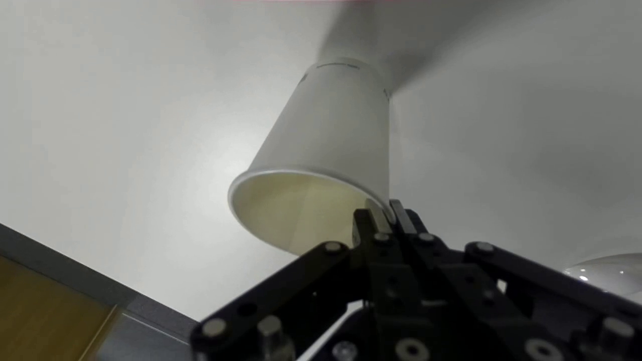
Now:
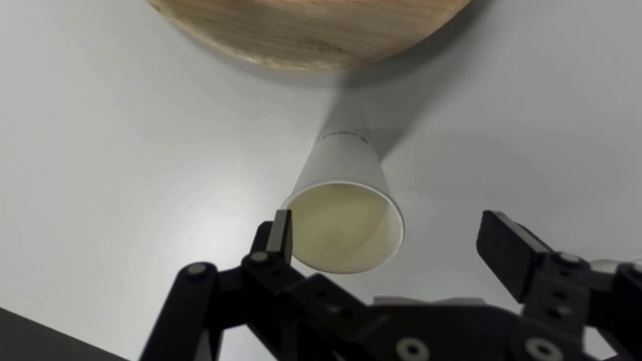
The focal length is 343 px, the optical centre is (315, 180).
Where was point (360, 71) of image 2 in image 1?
out of view
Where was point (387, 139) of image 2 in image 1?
[405, 71]
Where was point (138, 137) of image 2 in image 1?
[97, 44]
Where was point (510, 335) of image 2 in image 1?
on the gripper
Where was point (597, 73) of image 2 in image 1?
out of view
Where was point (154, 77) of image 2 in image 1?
out of view
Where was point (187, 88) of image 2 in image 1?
out of view
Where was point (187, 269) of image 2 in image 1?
on the gripper
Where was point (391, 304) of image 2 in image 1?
on the gripper
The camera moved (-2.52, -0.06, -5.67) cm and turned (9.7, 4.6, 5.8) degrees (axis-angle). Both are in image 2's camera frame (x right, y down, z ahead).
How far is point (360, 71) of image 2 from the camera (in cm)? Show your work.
In image 1: out of view, so can't triangulate
Depth by eye ≈ 24.1 cm
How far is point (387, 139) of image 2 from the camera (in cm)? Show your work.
In image 1: (405, 71)
Lens distortion: small
Without the rotation = (405, 71) rotated by (-9.7, -4.6, -5.8) degrees = (365, 127)
Parallax in x = 365 − 387 = -22 px
Pixels from centre = 365 − 315 = 50 px
Depth = (focal length × move right − pixels from centre × move ahead) ÷ parallax = (343 × (-2.52) − 50 × (-5.67)) ÷ (-22) = (-864.36 − (-283.5)) ÷ (-22) = -580.86 ÷ (-22) = 26.4 cm
